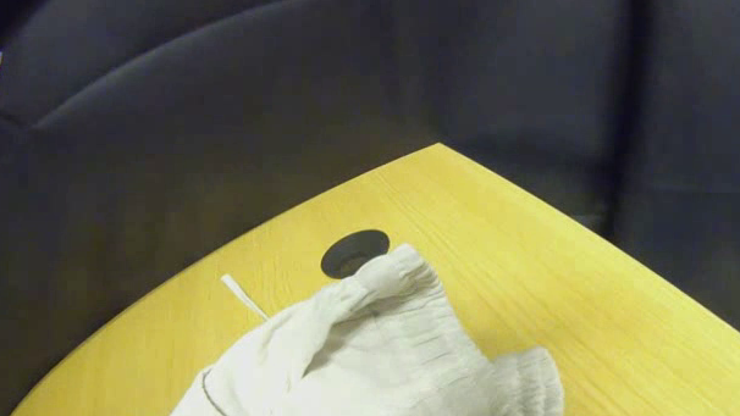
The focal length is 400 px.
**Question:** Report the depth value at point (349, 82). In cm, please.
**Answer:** about 39.2 centimeters

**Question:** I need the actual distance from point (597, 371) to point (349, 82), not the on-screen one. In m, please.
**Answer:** about 0.367 meters

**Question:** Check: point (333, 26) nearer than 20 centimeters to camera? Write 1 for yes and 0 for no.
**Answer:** 0

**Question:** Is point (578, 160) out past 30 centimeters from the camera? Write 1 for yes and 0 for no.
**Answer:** 1

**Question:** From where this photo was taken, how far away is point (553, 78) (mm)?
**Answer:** about 423 millimeters

